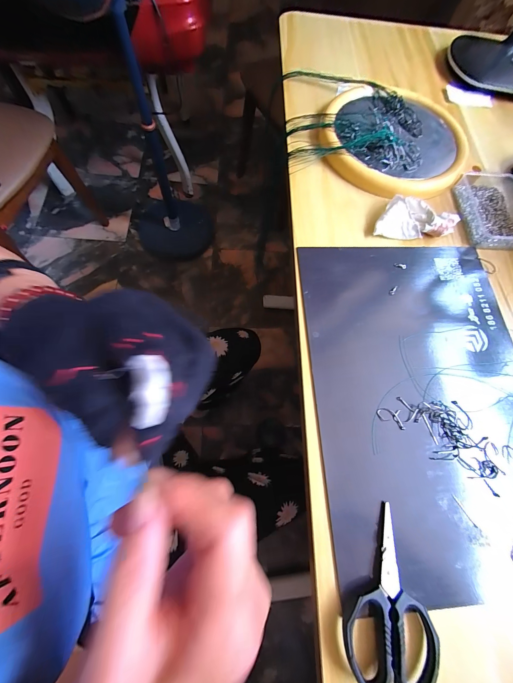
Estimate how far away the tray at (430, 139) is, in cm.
32.2
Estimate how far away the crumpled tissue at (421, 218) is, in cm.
28.3
